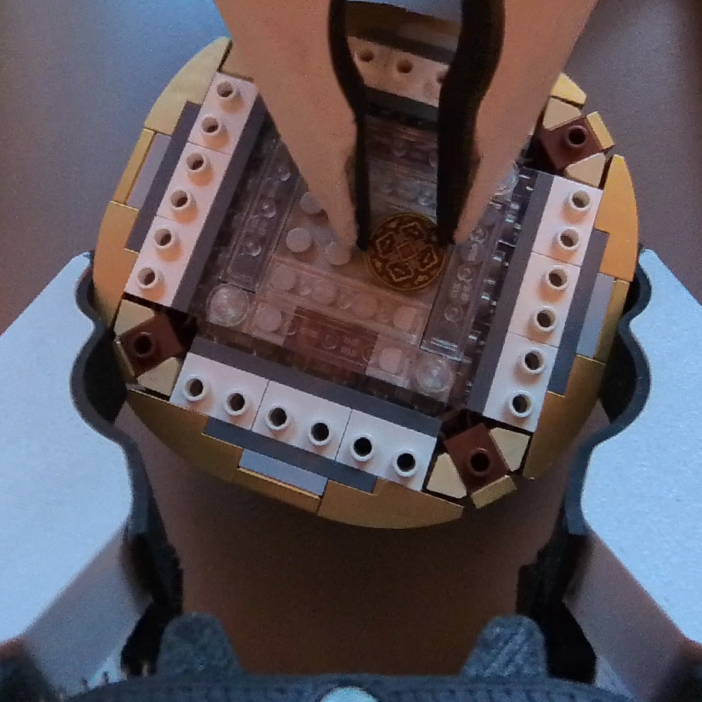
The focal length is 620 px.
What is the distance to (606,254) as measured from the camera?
4.46 inches

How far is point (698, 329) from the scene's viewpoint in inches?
3.92

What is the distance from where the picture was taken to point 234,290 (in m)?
0.115

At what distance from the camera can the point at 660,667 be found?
0.064 metres

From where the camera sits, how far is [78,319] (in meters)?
0.106

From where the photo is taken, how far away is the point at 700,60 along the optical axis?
0.528 ft
